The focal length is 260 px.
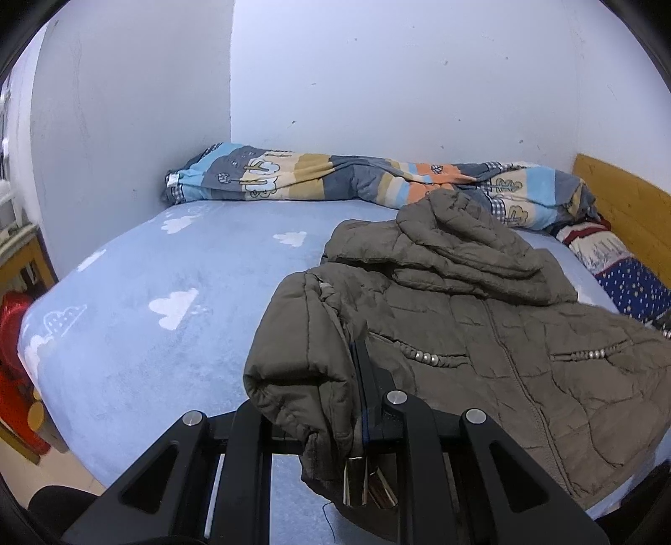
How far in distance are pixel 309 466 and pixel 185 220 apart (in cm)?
78.3

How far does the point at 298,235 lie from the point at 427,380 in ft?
1.44

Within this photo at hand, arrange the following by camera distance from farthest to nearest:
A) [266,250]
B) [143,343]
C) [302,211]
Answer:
1. [302,211]
2. [266,250]
3. [143,343]

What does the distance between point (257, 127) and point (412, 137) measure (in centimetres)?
78.4

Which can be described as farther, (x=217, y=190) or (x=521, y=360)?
(x=217, y=190)

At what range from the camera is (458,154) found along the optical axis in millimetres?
1047

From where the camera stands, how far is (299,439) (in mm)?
66

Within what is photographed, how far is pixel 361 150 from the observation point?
3.712 ft

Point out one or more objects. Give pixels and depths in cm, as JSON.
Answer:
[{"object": "bed", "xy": [147, 260], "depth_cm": 47.3}, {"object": "jacket", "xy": [482, 336], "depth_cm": 28.6}]

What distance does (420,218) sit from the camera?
17.44 inches

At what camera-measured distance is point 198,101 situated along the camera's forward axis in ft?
2.69

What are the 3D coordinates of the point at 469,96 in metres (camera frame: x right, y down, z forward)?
(0.645, -0.877, 0.869)

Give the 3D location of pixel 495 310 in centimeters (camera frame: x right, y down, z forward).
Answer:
(23.9, 4.4, 32.7)

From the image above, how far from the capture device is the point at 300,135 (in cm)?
113.2

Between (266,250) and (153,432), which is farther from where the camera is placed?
(266,250)

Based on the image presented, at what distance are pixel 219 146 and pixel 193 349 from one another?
40.00 inches

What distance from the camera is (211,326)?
0.33 metres

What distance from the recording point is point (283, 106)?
1057 mm
